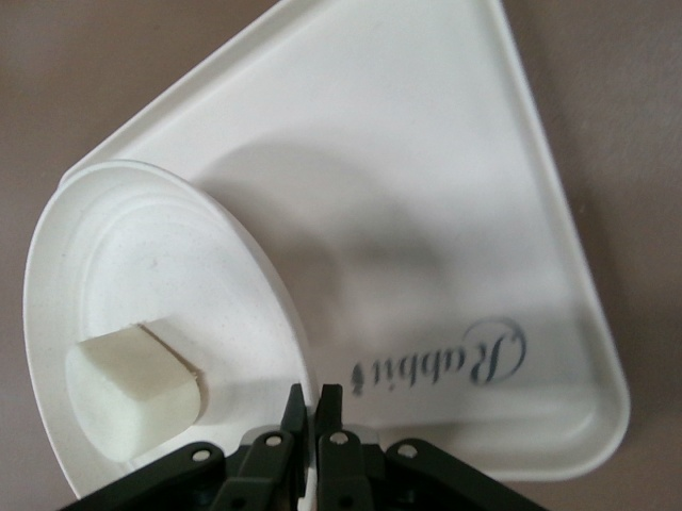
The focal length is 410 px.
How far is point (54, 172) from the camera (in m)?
0.32
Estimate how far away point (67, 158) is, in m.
0.30
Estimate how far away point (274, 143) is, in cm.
20.8
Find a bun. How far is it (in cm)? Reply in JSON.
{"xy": [132, 385], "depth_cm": 17.4}
